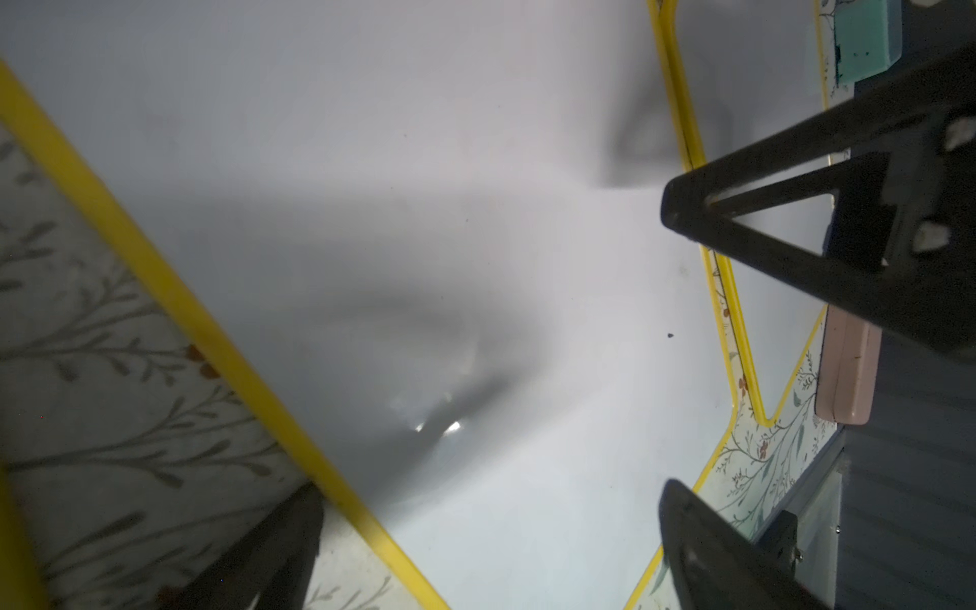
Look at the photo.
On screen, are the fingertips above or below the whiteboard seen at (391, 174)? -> below
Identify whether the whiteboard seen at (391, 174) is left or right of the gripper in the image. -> left
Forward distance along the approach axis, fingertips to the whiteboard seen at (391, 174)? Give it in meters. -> 0.042 metres
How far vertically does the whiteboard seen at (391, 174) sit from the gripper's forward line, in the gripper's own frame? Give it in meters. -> up 0.075 metres
